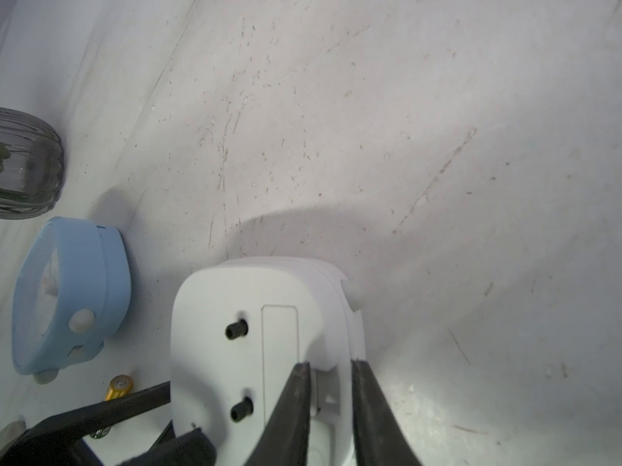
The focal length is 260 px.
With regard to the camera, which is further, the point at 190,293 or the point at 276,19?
the point at 276,19

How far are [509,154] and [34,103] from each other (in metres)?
0.487

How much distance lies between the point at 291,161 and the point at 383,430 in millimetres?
124

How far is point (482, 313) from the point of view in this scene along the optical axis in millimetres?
103

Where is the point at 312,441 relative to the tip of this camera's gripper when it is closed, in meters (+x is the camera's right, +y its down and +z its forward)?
(-0.007, 0.021, -0.001)

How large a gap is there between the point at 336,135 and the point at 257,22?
0.095 m

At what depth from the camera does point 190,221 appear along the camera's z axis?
19.0 cm

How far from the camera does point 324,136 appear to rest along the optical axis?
141mm

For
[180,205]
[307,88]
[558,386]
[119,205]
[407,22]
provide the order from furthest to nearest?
[119,205] → [180,205] → [307,88] → [407,22] → [558,386]

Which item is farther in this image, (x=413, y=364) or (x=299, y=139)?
(x=299, y=139)

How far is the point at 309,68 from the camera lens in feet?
0.482

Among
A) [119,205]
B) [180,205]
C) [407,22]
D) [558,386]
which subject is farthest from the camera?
[119,205]

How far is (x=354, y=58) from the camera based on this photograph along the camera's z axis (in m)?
0.134

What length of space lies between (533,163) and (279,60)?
0.142 metres

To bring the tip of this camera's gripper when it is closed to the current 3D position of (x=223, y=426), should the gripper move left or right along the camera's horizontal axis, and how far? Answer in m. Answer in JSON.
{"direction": "left", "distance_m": 0.045}

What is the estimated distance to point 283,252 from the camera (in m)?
0.151

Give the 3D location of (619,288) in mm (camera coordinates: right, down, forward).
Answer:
(107, 18, 83)

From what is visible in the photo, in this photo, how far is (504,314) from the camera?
3.91 inches

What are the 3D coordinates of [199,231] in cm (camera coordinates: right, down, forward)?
(-7.6, -0.1, 18.5)

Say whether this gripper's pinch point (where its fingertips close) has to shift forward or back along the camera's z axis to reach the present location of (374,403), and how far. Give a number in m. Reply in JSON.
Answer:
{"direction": "back", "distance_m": 0.024}

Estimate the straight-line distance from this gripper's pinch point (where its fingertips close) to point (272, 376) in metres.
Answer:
0.024

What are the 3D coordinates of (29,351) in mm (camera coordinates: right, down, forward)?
(-201, 79, 204)

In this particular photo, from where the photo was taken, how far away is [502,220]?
0.329 feet

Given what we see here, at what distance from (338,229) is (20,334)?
0.844 feet

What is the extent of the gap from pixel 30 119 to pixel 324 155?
0.320 meters

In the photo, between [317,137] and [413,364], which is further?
[317,137]

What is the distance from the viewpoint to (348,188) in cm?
13.3
